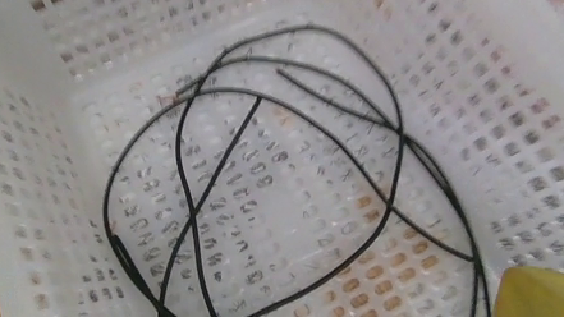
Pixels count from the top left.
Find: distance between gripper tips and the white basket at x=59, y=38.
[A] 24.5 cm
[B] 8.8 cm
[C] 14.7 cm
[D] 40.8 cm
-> [A] 24.5 cm
